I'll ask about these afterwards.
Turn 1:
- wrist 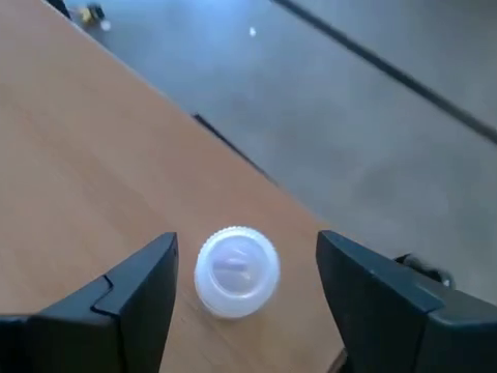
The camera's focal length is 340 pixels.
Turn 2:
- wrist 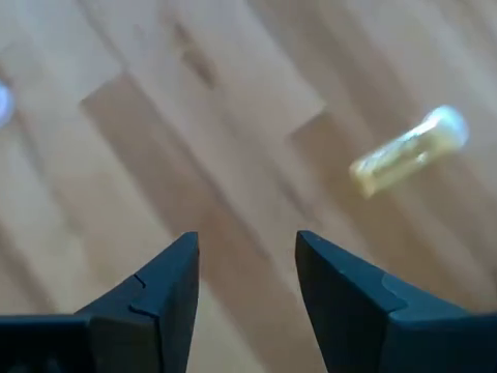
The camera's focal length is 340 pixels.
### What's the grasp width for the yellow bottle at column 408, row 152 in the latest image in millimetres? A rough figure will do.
25

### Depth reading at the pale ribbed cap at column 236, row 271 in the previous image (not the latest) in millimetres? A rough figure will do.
130

